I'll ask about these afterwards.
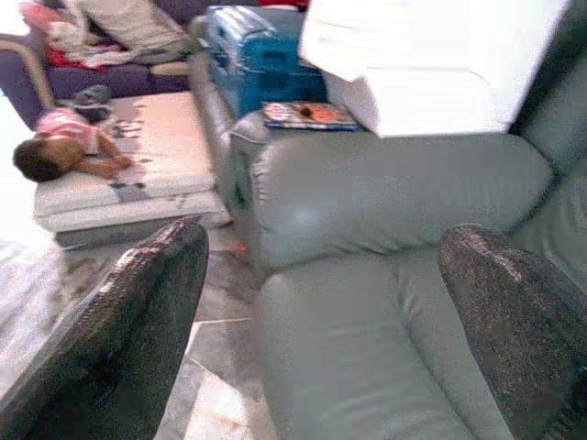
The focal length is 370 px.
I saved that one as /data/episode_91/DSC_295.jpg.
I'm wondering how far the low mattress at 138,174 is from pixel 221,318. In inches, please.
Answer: Looks like 22.6 in.
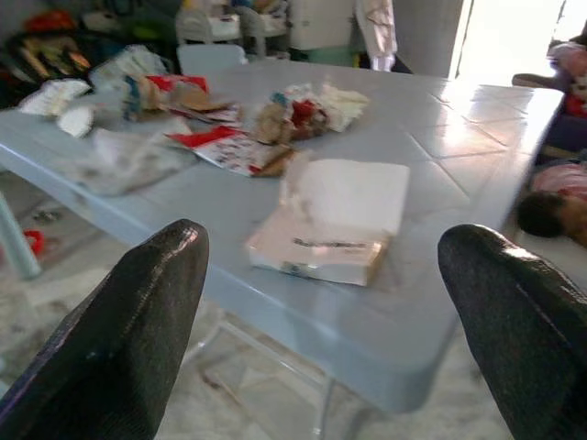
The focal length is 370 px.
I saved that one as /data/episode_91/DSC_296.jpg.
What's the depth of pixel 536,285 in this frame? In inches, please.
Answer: Looks like 2.7 in.
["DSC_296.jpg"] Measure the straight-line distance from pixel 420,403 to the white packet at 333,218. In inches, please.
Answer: It's about 6.4 in.
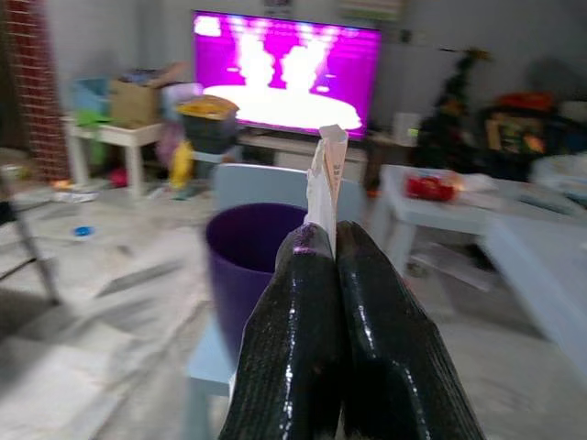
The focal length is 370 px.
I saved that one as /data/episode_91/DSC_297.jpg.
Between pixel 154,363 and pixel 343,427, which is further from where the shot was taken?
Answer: Pixel 154,363, it's more distant.
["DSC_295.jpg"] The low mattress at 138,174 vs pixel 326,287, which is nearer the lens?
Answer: Pixel 326,287 is nearer the lens.
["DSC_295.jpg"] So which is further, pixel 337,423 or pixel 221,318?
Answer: Pixel 221,318 lies farther out.
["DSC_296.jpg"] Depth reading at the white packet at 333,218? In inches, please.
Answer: Maybe 13.0 in.
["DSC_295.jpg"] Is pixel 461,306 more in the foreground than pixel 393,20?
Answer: yes
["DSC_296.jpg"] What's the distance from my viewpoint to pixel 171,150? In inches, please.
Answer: Its depth is about 18.5 in.
